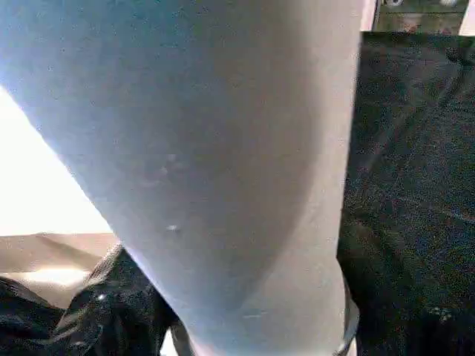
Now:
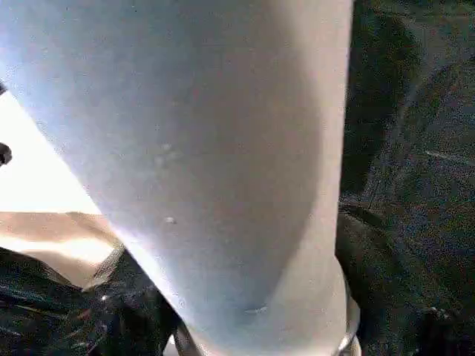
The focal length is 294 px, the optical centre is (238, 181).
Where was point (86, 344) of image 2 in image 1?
on the gripper
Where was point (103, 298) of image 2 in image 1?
on the gripper
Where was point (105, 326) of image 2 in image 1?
on the gripper
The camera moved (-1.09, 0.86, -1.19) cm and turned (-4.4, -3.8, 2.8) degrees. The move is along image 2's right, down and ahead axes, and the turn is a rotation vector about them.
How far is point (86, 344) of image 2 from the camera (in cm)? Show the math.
Same point in image 1: it moves with the camera, so can't triangulate
Depth ≈ 5.8 cm
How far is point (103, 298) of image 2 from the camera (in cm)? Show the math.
Same point in image 1: it moves with the camera, so can't triangulate
Depth ≈ 6.4 cm
